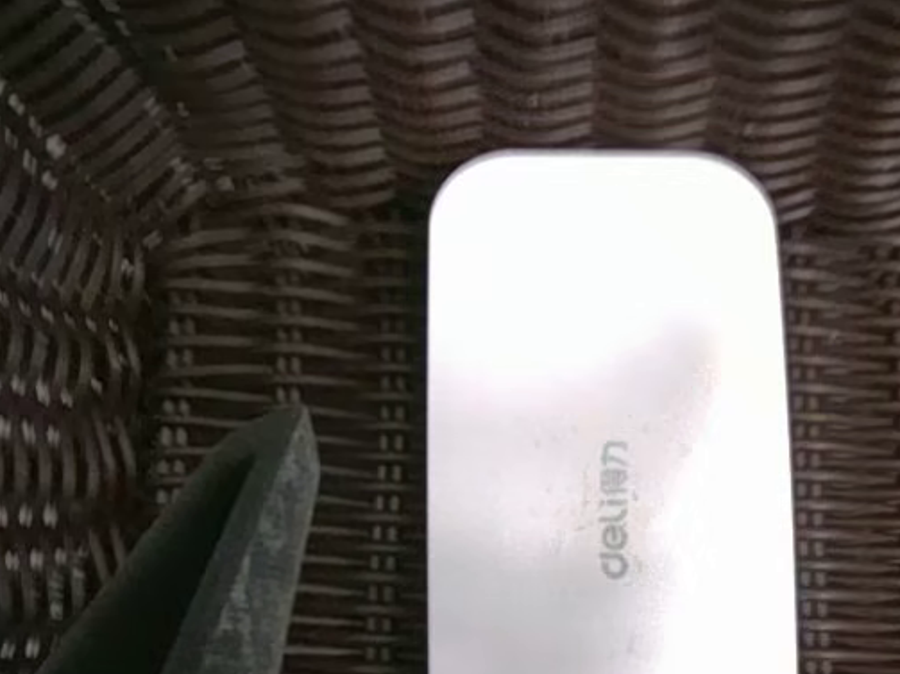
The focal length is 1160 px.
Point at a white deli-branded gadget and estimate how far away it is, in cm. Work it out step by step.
Position in the image: (611, 560)
Edge pixels: (429, 534), (792, 531)
Size in pixels = √((792 - 429)² + (534 - 531)²) = 363 px
Real size ≈ 6.2 cm
Distance = focal length × real size / size in pixels = 1160 × 6.2 / 363 = 19.8 cm
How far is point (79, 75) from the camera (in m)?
0.19
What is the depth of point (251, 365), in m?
0.23
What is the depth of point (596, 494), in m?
0.20
